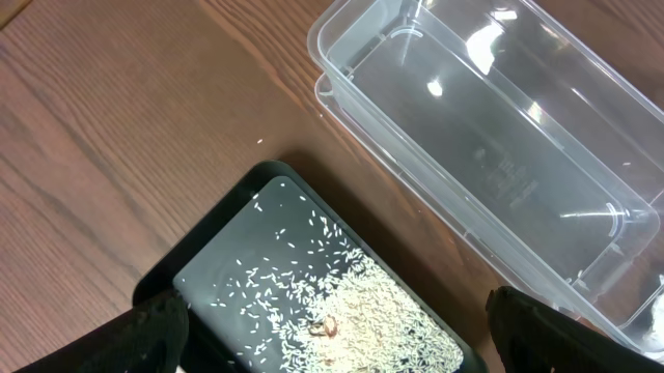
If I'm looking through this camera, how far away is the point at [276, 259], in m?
0.326 metres
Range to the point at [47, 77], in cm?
36.0 centimetres
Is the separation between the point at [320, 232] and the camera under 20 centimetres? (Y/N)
N
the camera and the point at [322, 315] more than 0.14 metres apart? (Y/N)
Y
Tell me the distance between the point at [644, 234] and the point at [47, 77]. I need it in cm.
62.6 centimetres
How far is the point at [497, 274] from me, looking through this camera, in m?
0.319 metres
